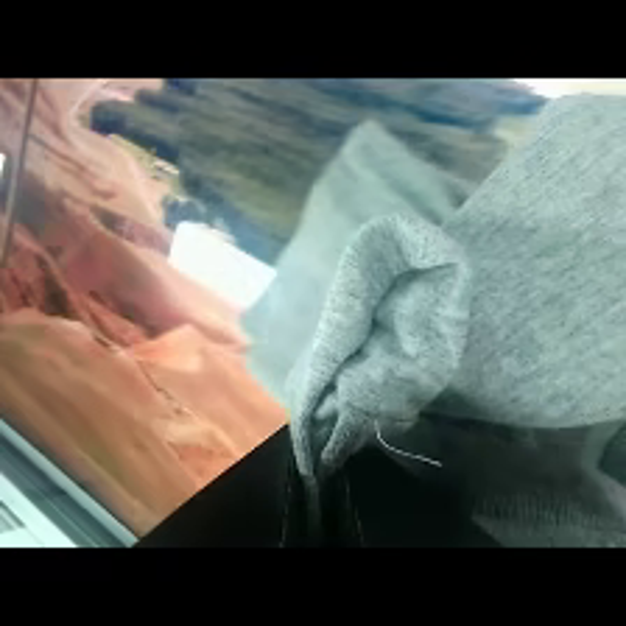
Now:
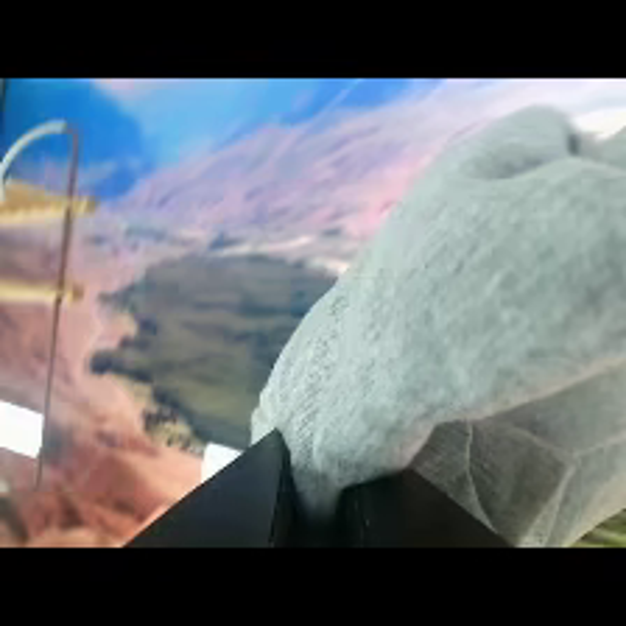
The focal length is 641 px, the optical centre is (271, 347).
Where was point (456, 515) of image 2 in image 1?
on the gripper
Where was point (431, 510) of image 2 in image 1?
on the gripper
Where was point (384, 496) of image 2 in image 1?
on the gripper
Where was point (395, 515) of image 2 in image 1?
on the gripper
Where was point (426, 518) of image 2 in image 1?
on the gripper
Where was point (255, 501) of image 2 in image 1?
on the gripper
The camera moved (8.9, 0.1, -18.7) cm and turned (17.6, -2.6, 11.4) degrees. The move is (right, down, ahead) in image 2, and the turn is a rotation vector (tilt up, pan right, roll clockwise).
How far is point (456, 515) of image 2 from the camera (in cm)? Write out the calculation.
Same point in image 1: it moves with the camera, so can't triangulate
Depth ≈ 11.1 cm
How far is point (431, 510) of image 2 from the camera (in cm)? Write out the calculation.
Same point in image 1: it moves with the camera, so can't triangulate
Depth ≈ 11.3 cm
